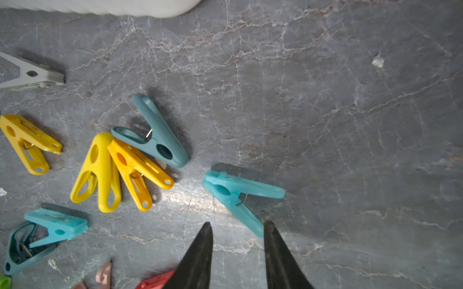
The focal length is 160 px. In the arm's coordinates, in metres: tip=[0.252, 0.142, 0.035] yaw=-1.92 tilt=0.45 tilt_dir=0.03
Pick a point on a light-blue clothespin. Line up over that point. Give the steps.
Light-blue clothespin: pixel (233, 193)
Where the gripper would land: (240, 218)
Gap right in the picture ≈ -0.005 m
Gap up in the picture ≈ 0.017 m
Picture right, in the arm's axes = (cos(yaw), sin(yaw)) = (cos(-1.92), sin(-1.92)) = (-0.342, -0.940)
Picture up, in the arm's axes = (-sin(yaw), cos(yaw)) = (0.940, -0.342)
Move = gap right × picture right + gap up × picture up = -0.005 × (-0.342, -0.940) + 0.017 × (0.940, -0.342) = (0.018, -0.001) m
New position = tip + move = (0.252, 0.142) + (0.018, -0.001) = (0.270, 0.141) m
Length of the move = √(0.018² + (-0.001)²) = 0.018 m
Lined up before moving (within 0.02 m)? 0.018 < 0.02, so yes
